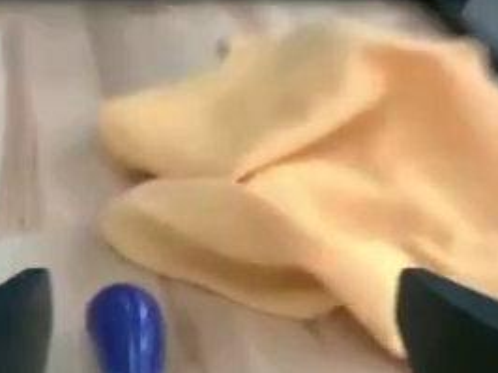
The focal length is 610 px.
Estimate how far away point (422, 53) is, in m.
0.40
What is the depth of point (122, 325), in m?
0.28
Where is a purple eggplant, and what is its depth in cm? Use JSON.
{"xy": [126, 325], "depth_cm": 27.5}
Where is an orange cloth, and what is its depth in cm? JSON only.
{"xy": [343, 154], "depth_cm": 39.3}
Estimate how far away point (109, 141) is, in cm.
38.1
